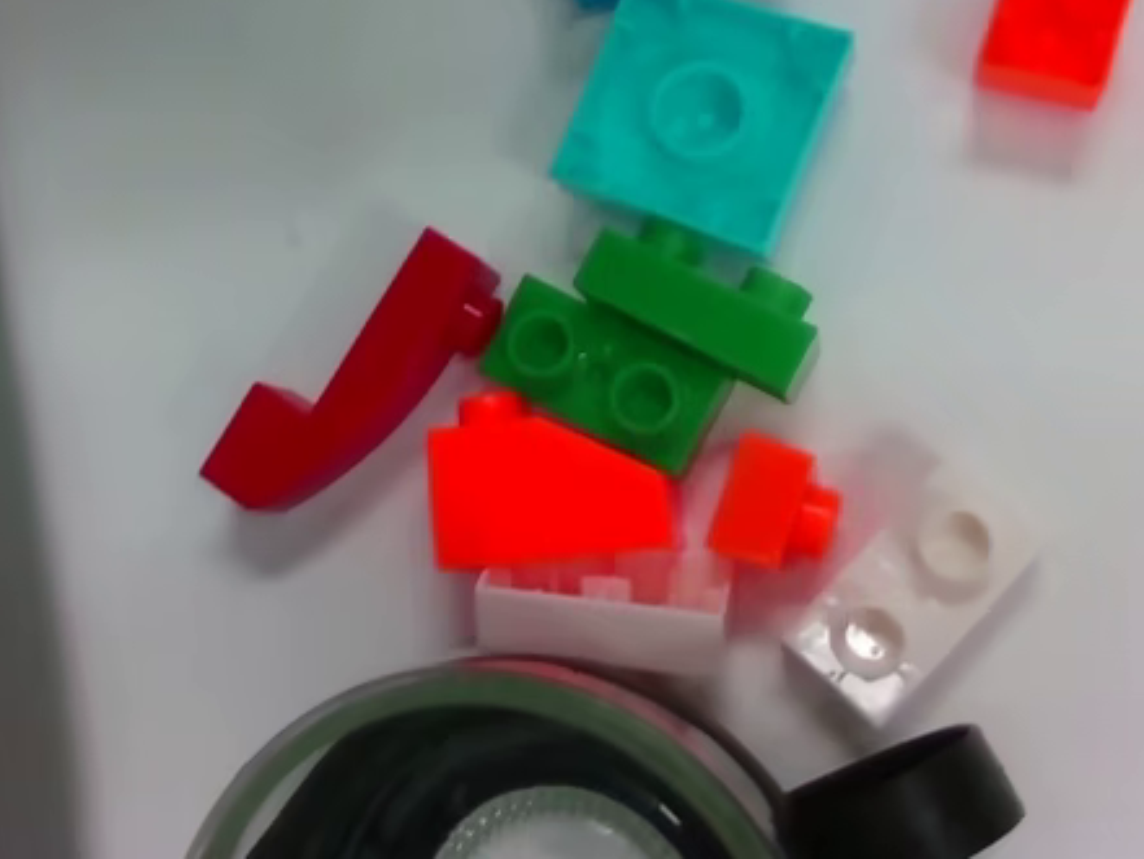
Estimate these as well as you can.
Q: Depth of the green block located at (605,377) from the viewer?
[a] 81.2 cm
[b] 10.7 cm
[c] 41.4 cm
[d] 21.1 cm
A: d
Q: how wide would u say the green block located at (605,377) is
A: 1.6 cm
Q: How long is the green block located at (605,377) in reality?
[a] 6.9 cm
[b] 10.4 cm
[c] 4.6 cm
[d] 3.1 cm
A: d
